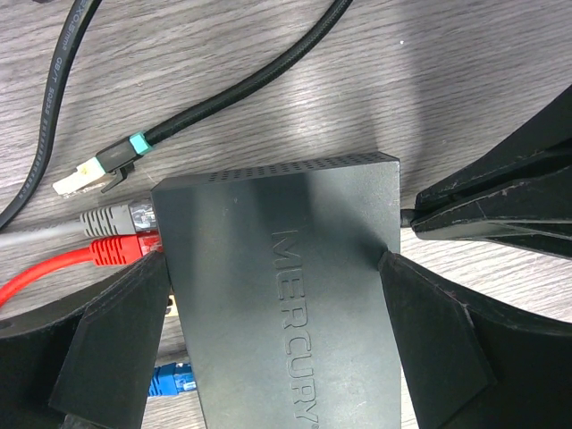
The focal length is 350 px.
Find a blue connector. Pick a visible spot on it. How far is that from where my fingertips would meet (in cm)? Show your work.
Where the fingertips would meet: pixel (278, 259), depth: about 14.9 cm
Blue connector: pixel (170, 380), depth: about 16.9 cm
Forward = object depth - fingertip depth = 16.9 - 14.9 = 2.0 cm
Right of the fingertips: about -5.3 cm
Down from the fingertips: about 6.1 cm
Straight-line distance = sqrt(forward^2 + right^2 + down^2) = sqrt(2.0^2 + (-5.3)^2 + 6.1^2) = 8.3 cm
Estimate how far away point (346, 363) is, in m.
0.165
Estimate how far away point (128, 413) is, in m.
0.103
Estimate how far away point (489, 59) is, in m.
0.155
